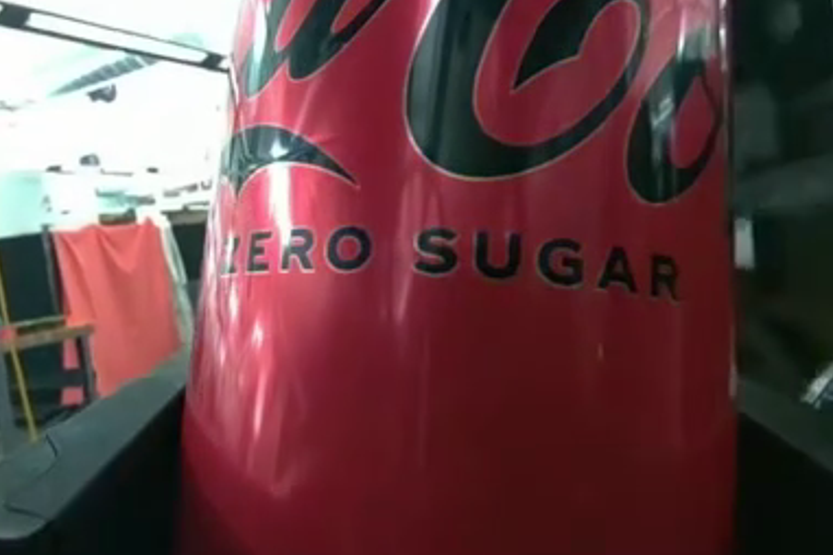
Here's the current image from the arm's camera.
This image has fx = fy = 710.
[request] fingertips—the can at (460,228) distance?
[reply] 4.8 centimetres
